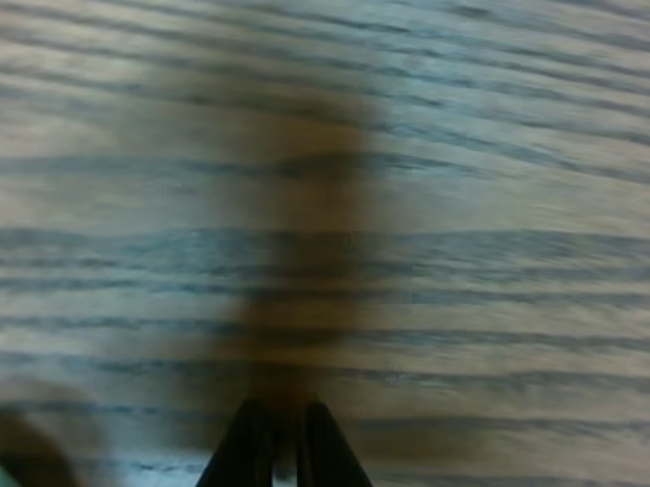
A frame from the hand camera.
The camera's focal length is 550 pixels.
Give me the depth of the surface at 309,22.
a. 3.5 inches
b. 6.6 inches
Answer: a
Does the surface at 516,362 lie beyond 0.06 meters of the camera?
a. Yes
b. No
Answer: a
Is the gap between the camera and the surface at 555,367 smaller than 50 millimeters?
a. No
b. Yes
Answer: a
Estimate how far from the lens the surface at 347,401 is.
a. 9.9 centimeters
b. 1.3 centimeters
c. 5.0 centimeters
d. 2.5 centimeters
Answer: a
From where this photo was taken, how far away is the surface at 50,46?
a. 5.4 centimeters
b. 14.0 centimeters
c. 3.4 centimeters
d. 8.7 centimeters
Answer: d
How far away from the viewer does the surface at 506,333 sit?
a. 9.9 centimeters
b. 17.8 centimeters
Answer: a
